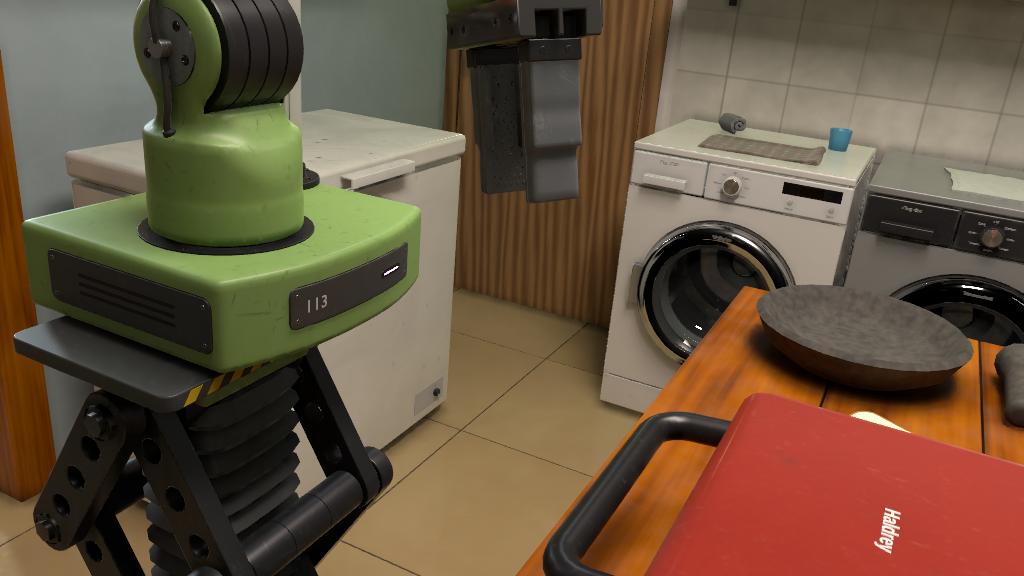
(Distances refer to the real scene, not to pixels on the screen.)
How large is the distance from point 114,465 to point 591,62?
2.493 metres

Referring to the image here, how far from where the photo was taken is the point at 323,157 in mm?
1860

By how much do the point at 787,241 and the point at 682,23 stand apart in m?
0.930

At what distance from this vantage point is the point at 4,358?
1849 mm

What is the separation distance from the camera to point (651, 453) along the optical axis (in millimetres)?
600

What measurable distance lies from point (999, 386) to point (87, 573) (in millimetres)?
1758

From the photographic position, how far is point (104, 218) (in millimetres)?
744

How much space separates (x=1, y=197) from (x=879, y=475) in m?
1.820

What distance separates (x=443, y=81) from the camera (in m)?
3.219

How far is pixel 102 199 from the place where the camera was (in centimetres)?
171.1

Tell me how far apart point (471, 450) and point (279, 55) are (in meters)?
1.793

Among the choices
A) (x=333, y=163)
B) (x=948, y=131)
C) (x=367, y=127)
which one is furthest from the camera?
(x=948, y=131)

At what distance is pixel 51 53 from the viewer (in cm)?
179.5

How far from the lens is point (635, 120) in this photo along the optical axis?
292.6 centimetres

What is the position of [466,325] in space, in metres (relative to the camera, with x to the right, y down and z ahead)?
(-0.172, 0.142, 3.151)

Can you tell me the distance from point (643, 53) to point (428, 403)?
4.588 feet

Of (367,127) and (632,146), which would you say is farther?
(632,146)

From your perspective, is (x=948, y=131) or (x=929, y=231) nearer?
(x=929, y=231)

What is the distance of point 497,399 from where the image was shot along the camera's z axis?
8.665 ft

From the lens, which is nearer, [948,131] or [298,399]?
[298,399]

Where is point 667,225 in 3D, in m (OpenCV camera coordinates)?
(0.445, -0.179, 2.382)

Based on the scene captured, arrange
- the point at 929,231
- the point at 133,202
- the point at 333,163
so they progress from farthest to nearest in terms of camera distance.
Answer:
the point at 929,231, the point at 333,163, the point at 133,202

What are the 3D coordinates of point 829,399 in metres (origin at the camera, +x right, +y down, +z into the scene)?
(0.342, 0.120, 0.896)
